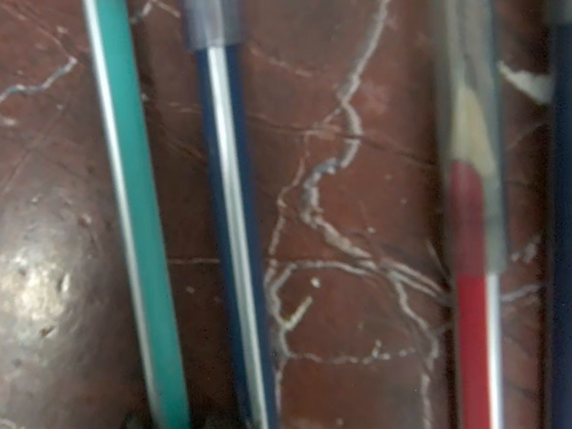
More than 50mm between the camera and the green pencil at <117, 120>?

Yes

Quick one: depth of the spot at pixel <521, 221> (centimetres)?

It's roughly 10.1cm from the lens.

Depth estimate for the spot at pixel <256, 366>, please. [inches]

Roughly 3.8in from the viewpoint.

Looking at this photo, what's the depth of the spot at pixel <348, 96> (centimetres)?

8.9cm or so.

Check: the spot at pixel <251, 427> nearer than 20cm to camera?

Yes

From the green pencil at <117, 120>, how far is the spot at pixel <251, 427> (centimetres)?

6.0cm or so.

